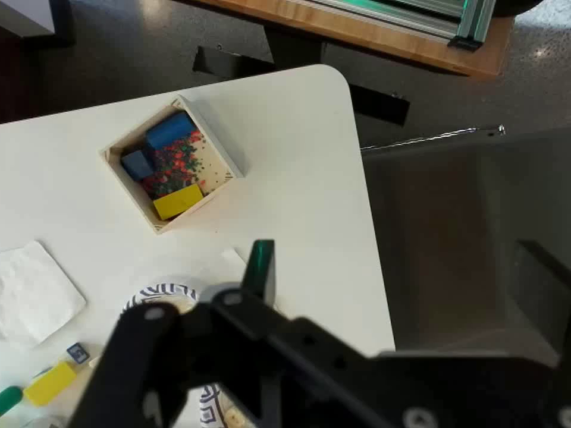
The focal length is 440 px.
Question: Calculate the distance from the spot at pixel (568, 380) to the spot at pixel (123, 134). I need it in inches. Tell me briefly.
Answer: About 22.9 in apart.

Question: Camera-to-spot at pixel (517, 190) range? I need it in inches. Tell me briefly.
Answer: About 37.0 in from the camera.

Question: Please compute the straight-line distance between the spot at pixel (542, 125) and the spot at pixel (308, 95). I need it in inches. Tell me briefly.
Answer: Approximately 41.4 in.

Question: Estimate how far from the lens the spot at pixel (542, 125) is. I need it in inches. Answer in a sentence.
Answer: The spot at pixel (542, 125) sits about 52.3 in away.

